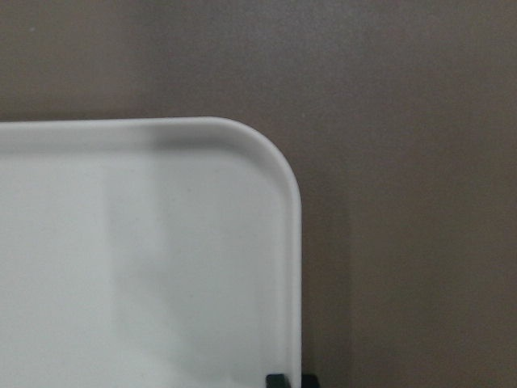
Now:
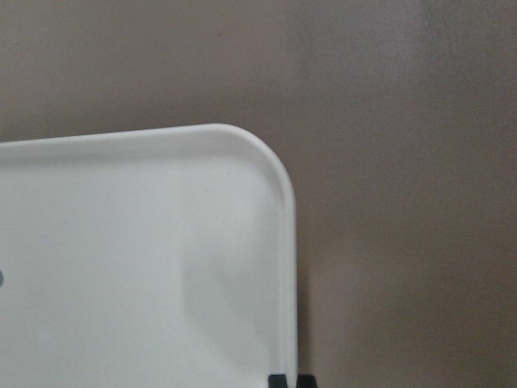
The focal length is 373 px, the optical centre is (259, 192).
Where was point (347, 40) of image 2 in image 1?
out of view
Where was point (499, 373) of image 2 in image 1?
[415, 292]
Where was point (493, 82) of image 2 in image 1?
out of view
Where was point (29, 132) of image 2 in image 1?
out of view
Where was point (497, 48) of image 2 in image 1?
out of view
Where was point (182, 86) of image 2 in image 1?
out of view
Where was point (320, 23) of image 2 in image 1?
out of view
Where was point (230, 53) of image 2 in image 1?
out of view
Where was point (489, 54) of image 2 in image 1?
out of view
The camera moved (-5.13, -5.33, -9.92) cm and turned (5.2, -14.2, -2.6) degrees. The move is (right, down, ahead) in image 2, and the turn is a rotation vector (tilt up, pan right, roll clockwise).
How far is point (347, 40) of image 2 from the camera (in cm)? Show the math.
Same point in image 1: out of view, so can't triangulate
Depth by eye ≈ 26.1 cm
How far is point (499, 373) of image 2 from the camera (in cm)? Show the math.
Same point in image 1: (415, 292)
Lens distortion: small
With the camera's turn undone = (415, 292) rotated by (-5.2, 14.2, 2.6) degrees = (540, 359)
Shift in x = 540 − 499 = 41 px
Pixels from centre = 540 − 259 = 281 px
Depth = (focal length × move right − pixels from centre × move ahead) ÷ shift = (373 × (-5.13) − 281 × (-9.92)) ÷ 41 = (-1913.49 − (-2787.52)) ÷ 41 = 874.03 ÷ 41 = 21.3 cm
